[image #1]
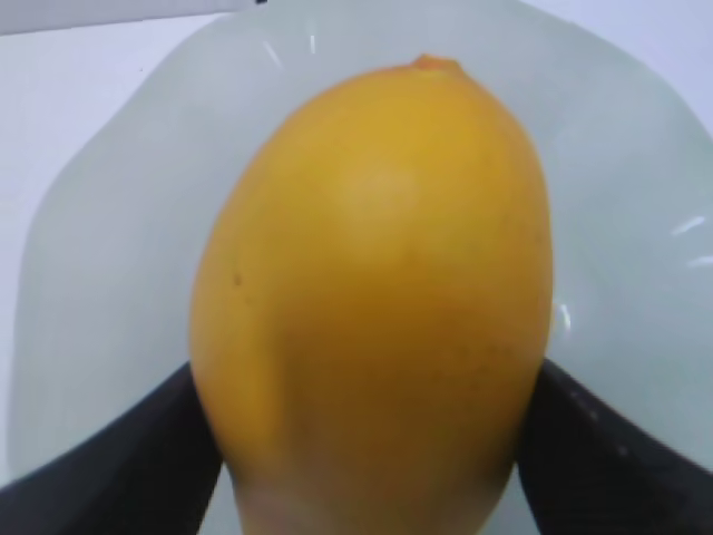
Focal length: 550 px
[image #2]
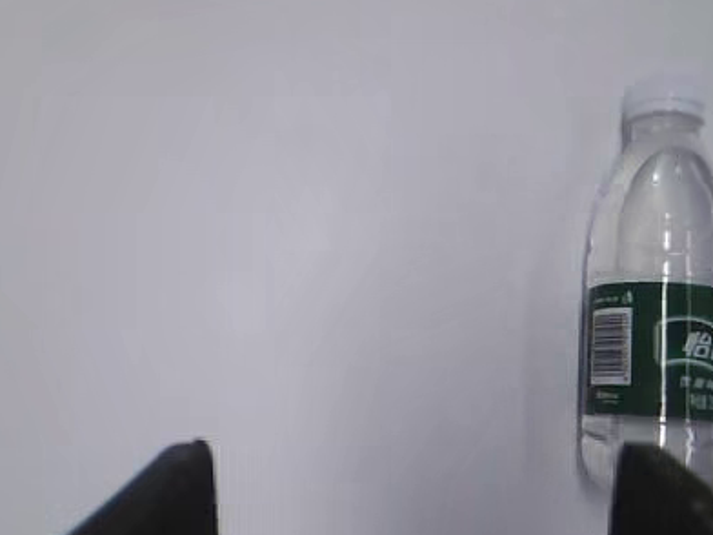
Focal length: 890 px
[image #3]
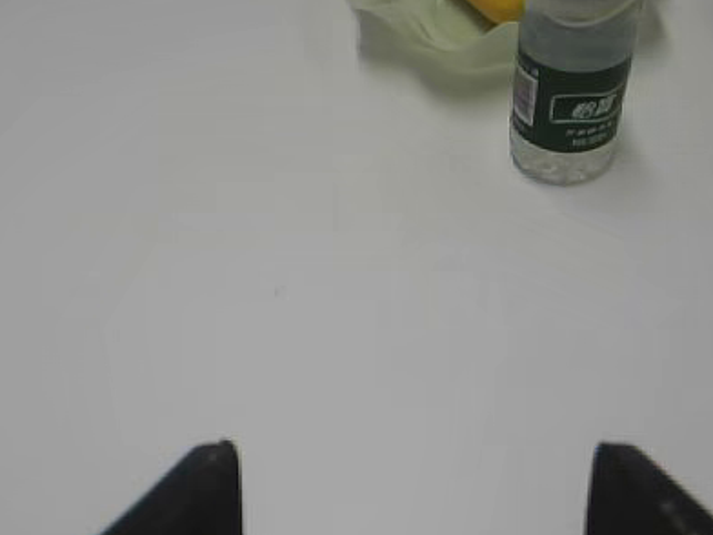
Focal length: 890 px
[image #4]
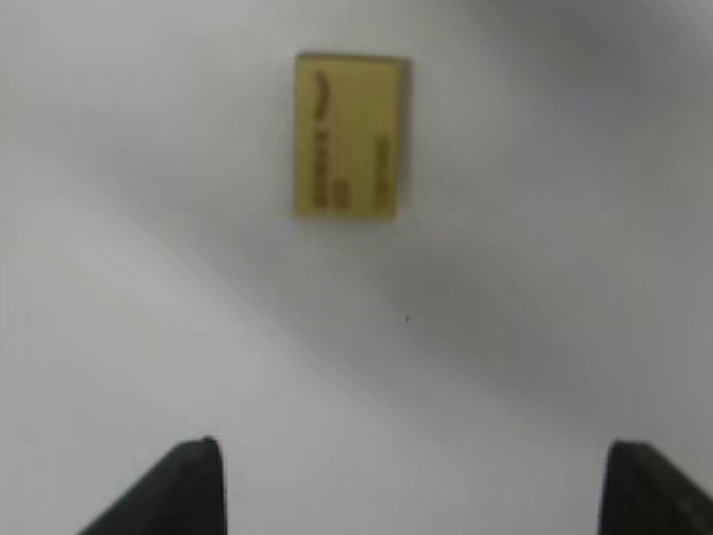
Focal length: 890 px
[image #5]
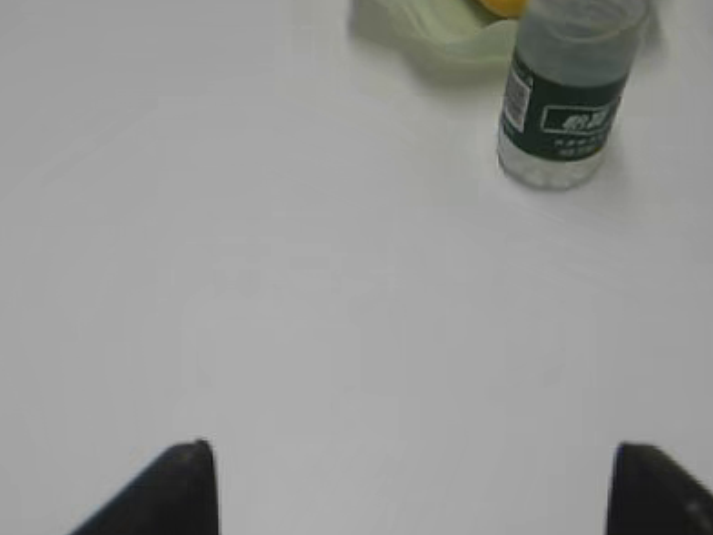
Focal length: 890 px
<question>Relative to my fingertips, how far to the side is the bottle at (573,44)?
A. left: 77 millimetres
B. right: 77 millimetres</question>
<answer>B</answer>
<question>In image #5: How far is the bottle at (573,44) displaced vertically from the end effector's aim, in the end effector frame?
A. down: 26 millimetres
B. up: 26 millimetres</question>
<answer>B</answer>
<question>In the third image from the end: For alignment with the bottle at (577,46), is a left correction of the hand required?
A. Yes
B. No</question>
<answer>B</answer>
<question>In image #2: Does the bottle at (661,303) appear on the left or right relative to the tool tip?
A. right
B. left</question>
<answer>A</answer>
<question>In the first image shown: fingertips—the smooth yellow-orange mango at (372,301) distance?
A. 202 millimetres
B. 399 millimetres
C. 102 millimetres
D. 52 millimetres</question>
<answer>D</answer>
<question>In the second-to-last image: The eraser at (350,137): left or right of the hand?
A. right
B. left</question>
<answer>B</answer>
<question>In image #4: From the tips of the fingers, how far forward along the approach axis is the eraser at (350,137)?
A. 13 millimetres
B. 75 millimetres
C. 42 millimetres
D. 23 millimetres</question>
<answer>B</answer>
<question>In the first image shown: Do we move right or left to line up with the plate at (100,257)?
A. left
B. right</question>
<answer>A</answer>
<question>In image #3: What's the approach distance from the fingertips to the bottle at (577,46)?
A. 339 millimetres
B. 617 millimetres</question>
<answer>A</answer>
